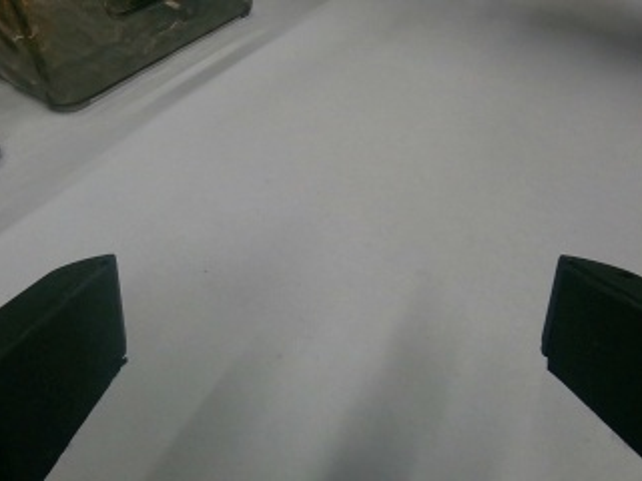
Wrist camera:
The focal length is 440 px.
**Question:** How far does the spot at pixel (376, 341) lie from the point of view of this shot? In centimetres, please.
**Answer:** 14.6cm

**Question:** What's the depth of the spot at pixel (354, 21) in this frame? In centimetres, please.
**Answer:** 29.7cm

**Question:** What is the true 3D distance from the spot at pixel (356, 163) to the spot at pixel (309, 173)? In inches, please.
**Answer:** 0.9in

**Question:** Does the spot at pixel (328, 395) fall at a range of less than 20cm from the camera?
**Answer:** yes

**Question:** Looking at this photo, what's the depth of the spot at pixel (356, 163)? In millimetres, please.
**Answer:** 202mm

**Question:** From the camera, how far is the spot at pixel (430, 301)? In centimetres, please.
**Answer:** 16.0cm

